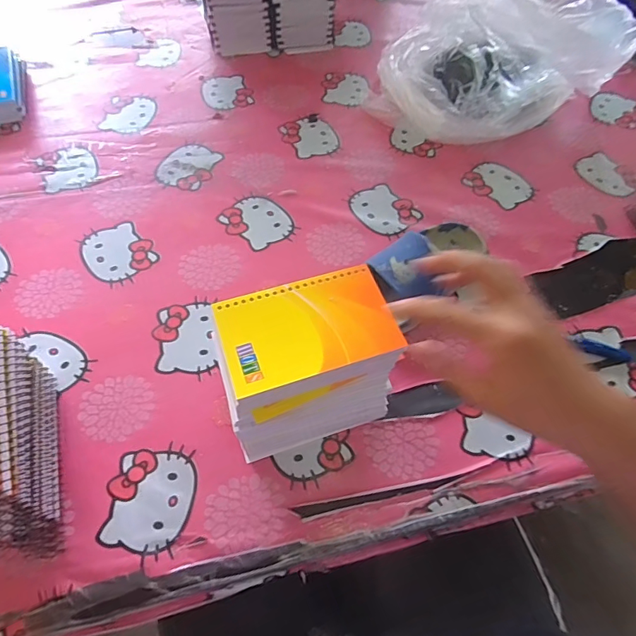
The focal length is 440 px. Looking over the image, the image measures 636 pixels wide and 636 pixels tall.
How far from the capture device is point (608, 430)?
274 mm

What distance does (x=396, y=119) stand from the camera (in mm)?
619

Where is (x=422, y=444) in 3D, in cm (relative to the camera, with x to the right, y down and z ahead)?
(9.5, 11.5, 41.6)

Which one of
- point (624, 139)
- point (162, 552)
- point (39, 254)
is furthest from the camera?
point (624, 139)

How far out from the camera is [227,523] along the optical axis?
0.372 meters

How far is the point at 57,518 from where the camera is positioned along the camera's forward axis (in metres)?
0.361

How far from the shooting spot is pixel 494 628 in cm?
44.2

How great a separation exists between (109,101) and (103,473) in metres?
0.518

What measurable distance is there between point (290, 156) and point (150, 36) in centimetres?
36.1

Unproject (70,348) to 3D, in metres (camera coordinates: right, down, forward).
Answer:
(-0.248, 0.030, 0.437)

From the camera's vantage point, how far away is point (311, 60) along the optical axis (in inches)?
27.59

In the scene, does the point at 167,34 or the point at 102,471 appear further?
the point at 167,34

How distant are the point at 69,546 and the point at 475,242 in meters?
0.489

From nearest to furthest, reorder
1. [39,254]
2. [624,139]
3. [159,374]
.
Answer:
[159,374]
[39,254]
[624,139]

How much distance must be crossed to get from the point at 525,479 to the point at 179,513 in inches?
11.88

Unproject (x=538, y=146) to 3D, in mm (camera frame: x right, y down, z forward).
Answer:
(312, -245, 634)

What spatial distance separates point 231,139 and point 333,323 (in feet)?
1.262

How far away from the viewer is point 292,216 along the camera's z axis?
21.19 inches

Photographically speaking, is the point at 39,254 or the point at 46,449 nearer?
the point at 46,449

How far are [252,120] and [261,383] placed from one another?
45.0cm

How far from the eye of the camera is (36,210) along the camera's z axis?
0.516 metres

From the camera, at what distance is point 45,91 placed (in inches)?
24.39

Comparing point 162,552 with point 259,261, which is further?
point 259,261
